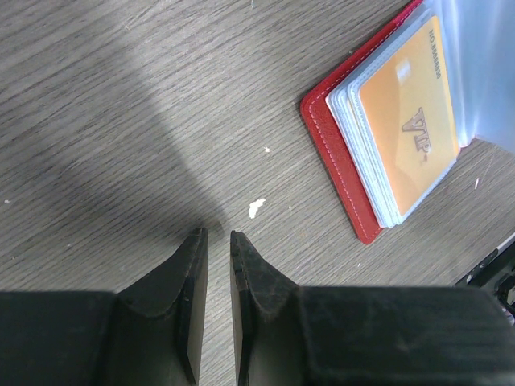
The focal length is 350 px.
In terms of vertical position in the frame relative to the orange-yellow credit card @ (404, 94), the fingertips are further down.
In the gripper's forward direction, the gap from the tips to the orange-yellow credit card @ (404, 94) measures 5 centimeters.
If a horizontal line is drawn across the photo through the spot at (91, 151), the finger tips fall below it.
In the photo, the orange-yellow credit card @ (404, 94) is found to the right of the gripper.
